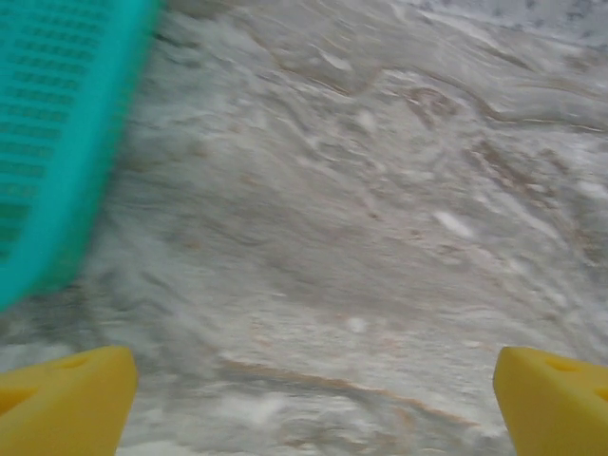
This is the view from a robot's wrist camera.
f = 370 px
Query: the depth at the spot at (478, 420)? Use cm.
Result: Looking through the camera, the spot at (478, 420) is about 22.9 cm away.
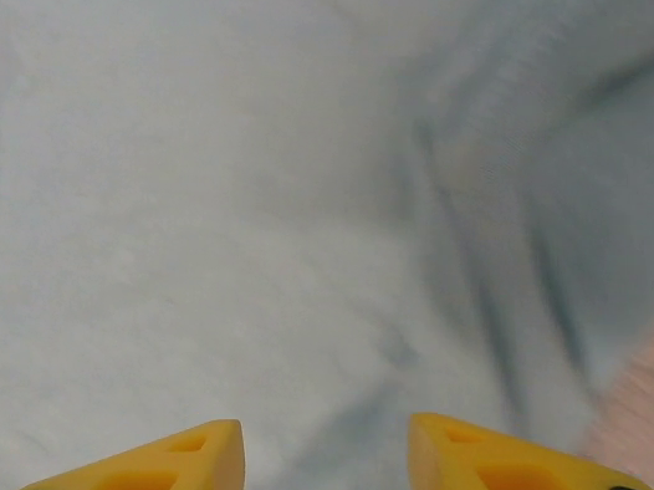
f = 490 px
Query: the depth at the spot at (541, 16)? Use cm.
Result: Looking through the camera, the spot at (541, 16) is about 15.4 cm away.
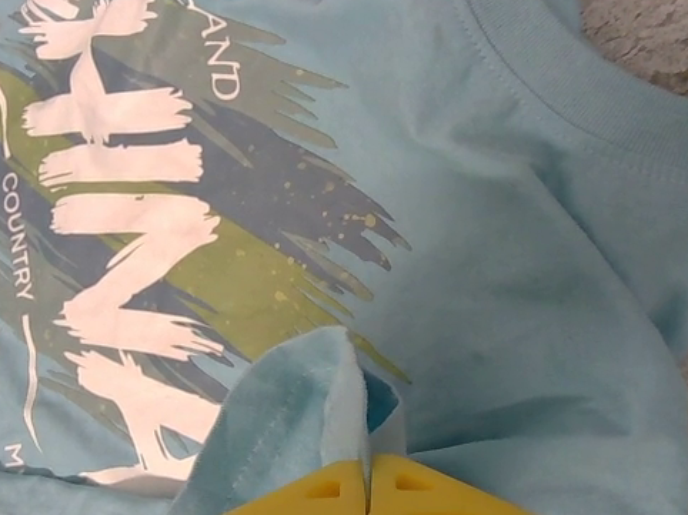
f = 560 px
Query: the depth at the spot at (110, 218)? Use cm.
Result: Looking through the camera, the spot at (110, 218) is about 27.5 cm away.
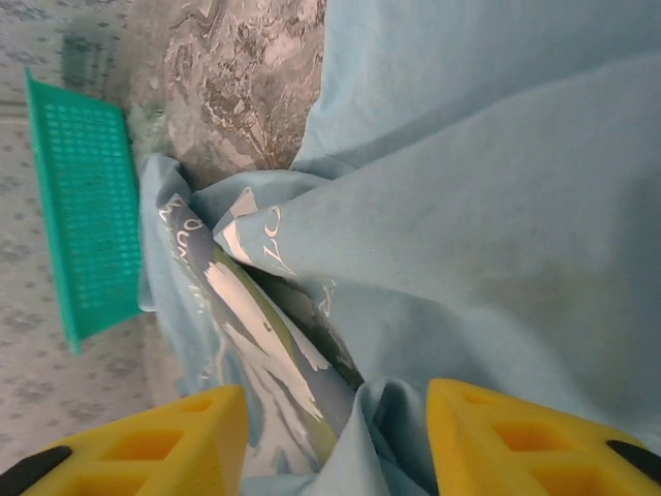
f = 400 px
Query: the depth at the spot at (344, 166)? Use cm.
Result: Looking through the camera, the spot at (344, 166) is about 18.0 cm away.
